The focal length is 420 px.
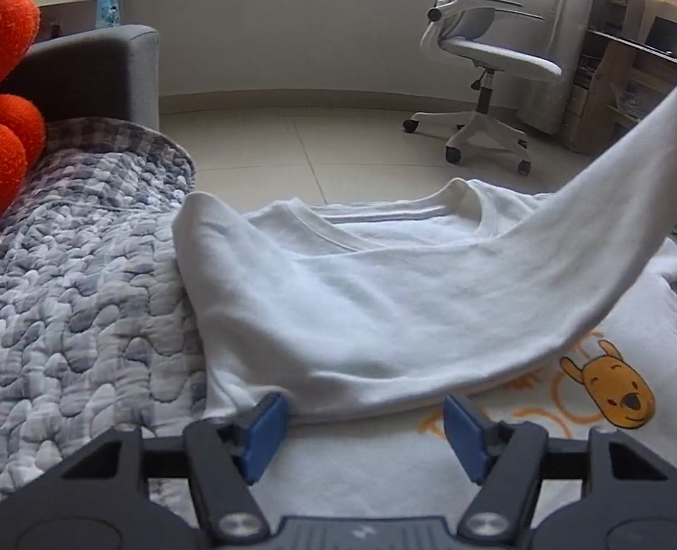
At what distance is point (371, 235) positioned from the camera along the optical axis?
0.276m

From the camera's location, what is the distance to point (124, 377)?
16.8 centimetres

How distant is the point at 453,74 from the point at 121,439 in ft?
7.539

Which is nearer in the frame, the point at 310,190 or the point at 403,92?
the point at 310,190

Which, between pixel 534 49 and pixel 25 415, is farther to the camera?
pixel 534 49

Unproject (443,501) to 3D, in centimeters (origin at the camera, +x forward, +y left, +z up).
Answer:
(13.7, -3.8, -8.4)

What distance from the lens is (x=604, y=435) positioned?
7.5 centimetres

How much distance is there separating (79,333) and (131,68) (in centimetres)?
39.0

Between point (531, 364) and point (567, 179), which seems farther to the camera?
point (567, 179)

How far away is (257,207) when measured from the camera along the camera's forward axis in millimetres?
1139

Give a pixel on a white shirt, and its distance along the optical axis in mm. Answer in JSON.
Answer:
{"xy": [370, 312], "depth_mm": 209}

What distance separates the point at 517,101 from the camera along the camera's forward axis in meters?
2.125

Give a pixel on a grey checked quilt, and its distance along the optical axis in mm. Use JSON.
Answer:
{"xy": [59, 312], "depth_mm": 193}

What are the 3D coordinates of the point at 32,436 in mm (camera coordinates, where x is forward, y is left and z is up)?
(138, 134, -66)

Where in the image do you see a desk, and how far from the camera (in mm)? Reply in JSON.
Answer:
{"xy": [646, 69], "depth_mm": 1605}

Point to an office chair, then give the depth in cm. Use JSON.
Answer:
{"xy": [483, 52], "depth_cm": 133.3}

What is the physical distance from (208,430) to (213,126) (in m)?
1.771

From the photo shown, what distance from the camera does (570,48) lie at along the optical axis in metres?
1.711

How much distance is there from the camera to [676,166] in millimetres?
166

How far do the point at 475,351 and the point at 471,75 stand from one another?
2.215 meters

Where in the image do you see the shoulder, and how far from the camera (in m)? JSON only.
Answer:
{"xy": [200, 222], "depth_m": 0.200}

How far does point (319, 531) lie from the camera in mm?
56
